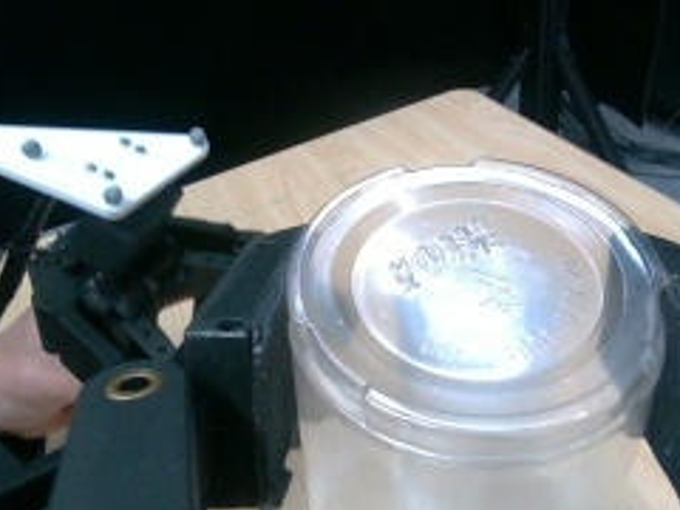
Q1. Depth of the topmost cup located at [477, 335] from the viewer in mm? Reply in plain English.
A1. Looks like 80 mm.

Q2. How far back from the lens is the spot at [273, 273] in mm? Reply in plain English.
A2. The camera is 91 mm from the spot at [273, 273].

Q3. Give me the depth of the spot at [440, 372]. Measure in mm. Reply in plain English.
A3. Approximately 77 mm.

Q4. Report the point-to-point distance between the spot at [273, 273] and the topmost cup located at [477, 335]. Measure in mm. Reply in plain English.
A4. I get 31 mm.

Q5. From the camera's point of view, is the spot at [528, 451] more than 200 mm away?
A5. no

